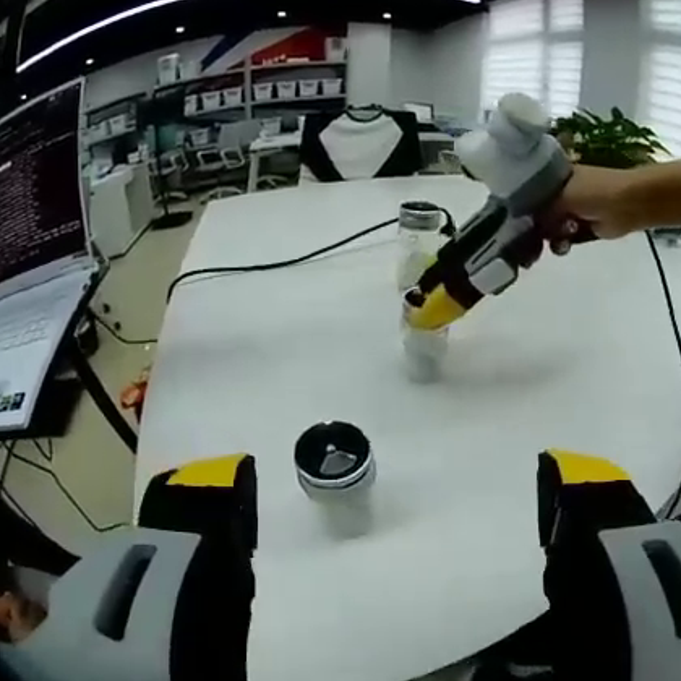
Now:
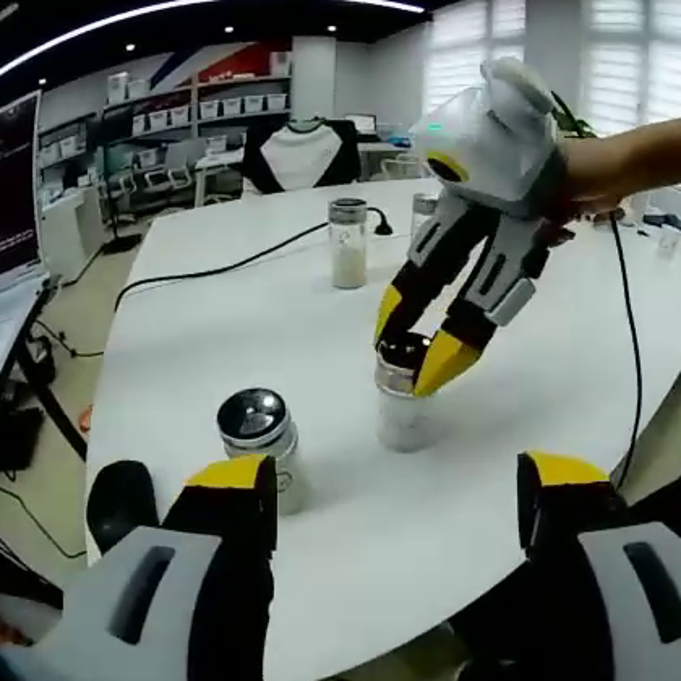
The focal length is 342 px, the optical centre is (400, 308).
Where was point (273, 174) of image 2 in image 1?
[331, 162]
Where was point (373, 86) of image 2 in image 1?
[431, 75]
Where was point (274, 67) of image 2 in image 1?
[329, 52]
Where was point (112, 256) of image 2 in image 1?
[162, 232]
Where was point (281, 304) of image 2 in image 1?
[342, 304]
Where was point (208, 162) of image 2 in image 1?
[262, 144]
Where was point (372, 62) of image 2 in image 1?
[429, 51]
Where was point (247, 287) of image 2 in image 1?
[306, 284]
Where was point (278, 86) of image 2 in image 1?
[333, 71]
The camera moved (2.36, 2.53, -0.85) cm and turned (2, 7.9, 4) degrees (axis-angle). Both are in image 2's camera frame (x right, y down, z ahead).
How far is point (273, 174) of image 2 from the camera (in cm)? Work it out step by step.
In image 1: (331, 162)
Lens distortion: too large to triangulate
Depth by eye ~ 118.0 cm
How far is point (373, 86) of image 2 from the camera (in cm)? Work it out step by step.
In image 1: (431, 75)
Lens distortion: too large to triangulate
Depth by eye ~ 454.8 cm
